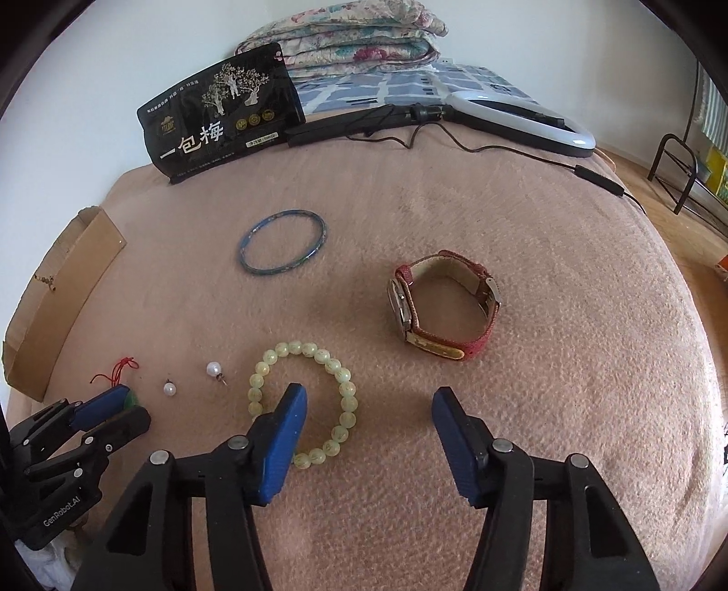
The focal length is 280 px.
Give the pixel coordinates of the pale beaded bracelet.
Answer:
(348, 404)

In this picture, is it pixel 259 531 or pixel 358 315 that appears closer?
pixel 259 531

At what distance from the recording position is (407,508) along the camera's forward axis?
0.324ft

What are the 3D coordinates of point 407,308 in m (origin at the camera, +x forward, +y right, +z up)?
(0.131, 0.020, 0.004)

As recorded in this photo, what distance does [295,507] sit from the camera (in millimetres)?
103

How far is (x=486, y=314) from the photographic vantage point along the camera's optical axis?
5.66 inches

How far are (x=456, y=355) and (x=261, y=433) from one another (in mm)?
89

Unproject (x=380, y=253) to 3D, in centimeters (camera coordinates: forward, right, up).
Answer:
(17.8, 0.9, 4.0)

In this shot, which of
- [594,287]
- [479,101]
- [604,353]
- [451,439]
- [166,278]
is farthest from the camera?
[479,101]

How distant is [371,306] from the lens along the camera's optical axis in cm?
15.6

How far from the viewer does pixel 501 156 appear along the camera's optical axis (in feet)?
0.806

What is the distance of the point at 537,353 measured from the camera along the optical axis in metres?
0.128

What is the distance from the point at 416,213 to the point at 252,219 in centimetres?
13.9

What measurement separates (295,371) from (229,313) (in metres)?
0.065

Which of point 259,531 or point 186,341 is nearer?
point 259,531

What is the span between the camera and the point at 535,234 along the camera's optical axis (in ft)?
0.572

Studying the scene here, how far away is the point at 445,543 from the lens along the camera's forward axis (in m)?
0.087

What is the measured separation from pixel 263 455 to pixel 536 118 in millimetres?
543
